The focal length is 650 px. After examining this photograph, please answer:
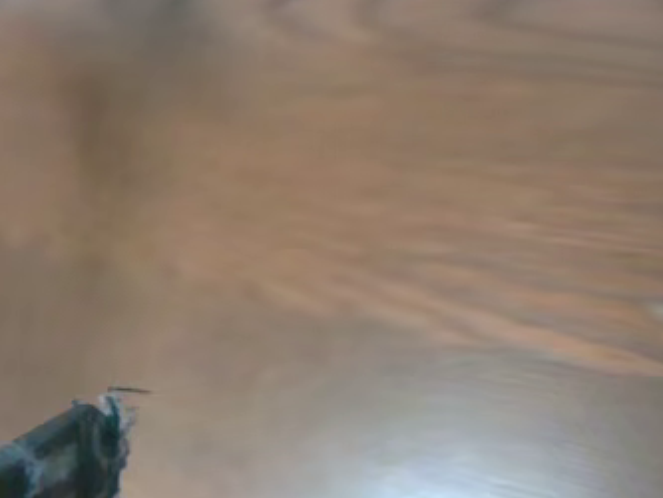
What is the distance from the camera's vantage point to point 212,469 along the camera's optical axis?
0.513 meters

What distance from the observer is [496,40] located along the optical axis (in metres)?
0.463

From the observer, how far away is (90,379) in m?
0.585

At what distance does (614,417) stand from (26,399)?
498 millimetres

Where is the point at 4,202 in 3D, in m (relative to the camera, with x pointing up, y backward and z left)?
(0.047, -0.677, 0.315)

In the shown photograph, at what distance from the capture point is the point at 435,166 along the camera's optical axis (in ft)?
1.539

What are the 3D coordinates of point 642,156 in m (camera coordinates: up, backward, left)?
(0.061, -0.400, -0.204)

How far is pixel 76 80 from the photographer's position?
66.4 cm

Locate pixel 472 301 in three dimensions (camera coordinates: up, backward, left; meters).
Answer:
(-0.036, -0.438, -0.098)

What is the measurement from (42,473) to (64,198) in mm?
593

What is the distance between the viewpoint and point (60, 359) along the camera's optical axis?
605 millimetres

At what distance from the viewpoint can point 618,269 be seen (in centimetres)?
39.6

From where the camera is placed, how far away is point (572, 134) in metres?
0.425

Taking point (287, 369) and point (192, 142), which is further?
point (192, 142)

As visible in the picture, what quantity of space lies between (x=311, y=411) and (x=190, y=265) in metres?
0.164

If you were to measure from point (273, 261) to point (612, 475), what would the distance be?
11.28 inches

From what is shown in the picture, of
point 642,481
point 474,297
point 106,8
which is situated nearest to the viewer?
point 642,481

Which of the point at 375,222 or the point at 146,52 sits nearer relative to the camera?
the point at 375,222

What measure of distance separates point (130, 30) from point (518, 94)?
1.284 ft

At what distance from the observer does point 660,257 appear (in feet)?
1.263

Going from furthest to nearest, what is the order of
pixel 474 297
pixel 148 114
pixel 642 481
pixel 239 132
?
1. pixel 148 114
2. pixel 239 132
3. pixel 474 297
4. pixel 642 481

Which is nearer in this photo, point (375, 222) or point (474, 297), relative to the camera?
point (474, 297)

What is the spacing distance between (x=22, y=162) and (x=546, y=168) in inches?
20.19
